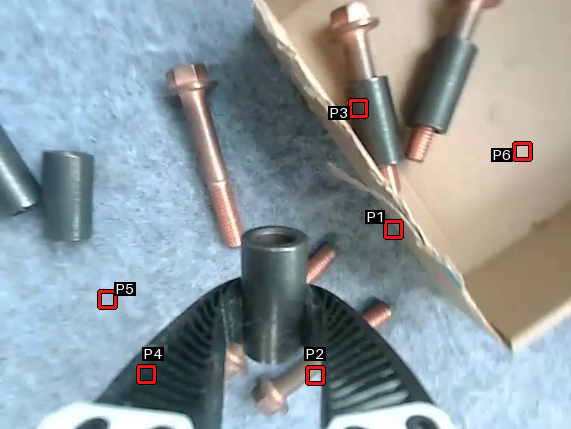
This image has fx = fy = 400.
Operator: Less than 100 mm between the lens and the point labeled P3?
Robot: No
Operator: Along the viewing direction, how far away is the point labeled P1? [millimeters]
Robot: 188 mm
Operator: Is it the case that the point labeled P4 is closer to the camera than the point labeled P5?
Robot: Yes
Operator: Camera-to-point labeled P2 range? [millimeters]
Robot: 198 mm
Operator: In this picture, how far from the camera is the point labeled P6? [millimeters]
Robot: 184 mm
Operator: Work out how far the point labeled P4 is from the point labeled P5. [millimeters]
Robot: 112 mm
